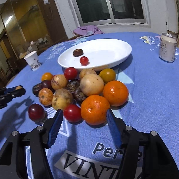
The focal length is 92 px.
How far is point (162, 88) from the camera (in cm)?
14.7
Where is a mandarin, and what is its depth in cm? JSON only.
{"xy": [94, 109], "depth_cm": 12.3}
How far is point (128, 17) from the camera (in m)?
0.975
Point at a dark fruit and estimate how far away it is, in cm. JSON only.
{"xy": [78, 52], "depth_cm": 33.3}
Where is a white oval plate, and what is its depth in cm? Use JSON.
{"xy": [126, 46], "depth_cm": 27.1}
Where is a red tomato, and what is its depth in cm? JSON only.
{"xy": [72, 113], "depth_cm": 14.3}
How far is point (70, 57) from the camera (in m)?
0.350
